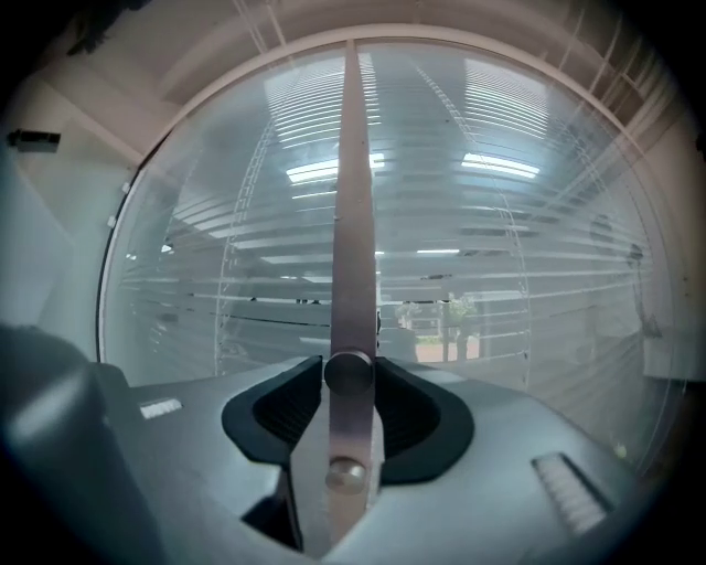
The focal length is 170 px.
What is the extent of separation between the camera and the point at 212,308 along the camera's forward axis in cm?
18.8

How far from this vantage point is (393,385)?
3.32 inches

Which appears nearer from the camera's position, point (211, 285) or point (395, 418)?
point (395, 418)

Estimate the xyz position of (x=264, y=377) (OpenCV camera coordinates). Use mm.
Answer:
(-46, 51, 73)

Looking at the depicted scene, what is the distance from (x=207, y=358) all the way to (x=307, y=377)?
19.9 cm

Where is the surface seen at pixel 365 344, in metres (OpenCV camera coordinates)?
(0.009, 0.045, 0.112)

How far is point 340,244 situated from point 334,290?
3.4 centimetres

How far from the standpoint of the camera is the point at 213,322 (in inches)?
7.23

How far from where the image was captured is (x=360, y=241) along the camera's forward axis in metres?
0.122

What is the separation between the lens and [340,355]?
0.099m

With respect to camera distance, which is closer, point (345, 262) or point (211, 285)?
point (345, 262)

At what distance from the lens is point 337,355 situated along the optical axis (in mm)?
99

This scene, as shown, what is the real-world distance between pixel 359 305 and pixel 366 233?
0.172 feet

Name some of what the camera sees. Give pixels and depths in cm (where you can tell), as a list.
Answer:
- knob [346, 375]: 9.9 cm
- upright window post [354, 199]

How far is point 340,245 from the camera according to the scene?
0.119m

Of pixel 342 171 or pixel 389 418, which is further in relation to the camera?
pixel 342 171

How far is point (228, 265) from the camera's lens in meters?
0.197
